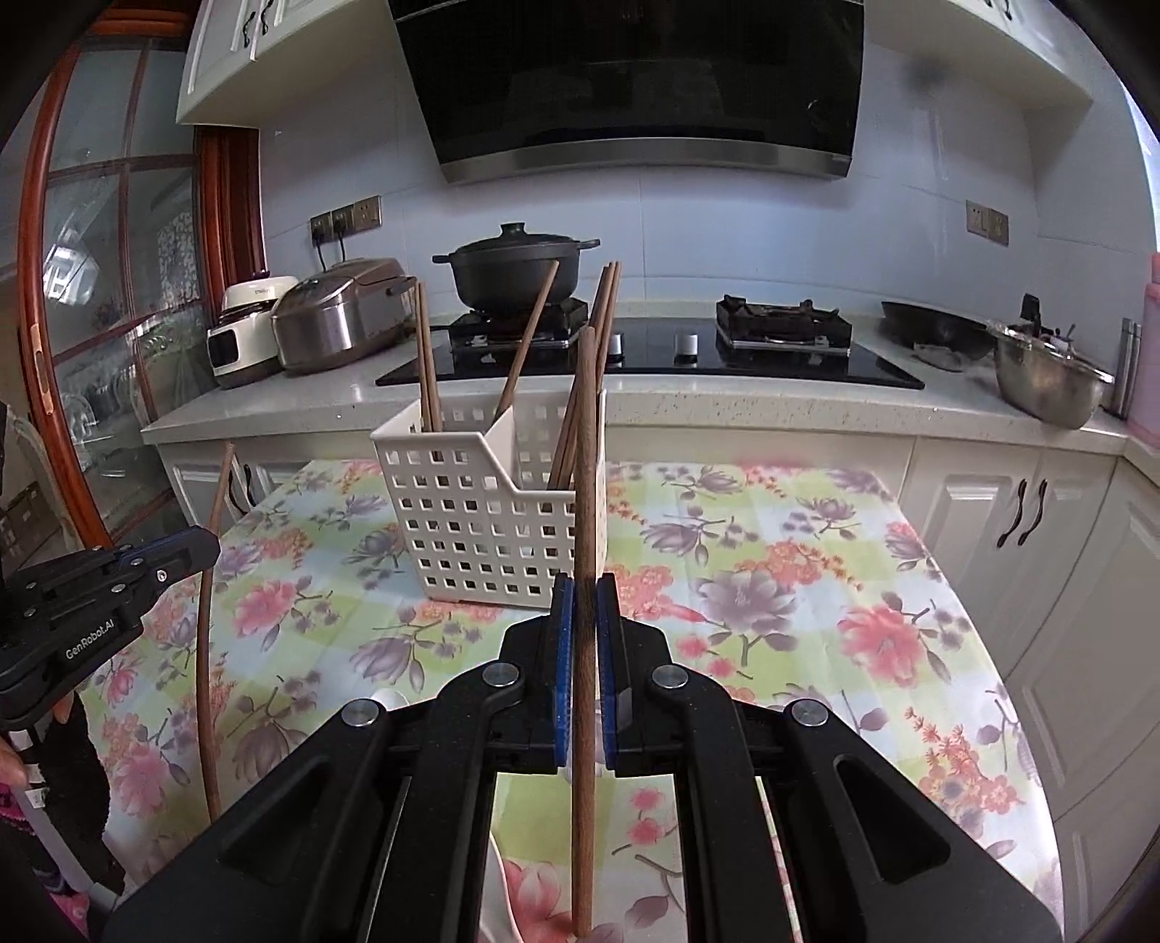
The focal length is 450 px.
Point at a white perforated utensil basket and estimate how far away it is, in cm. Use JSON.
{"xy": [485, 532], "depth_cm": 29.5}
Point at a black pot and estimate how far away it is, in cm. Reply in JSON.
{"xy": [501, 273], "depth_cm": 64.9}
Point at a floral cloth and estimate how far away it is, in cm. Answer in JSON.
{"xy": [791, 584], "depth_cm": 33.1}
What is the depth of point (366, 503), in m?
0.494
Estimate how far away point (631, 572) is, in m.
0.364
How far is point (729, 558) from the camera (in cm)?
36.8
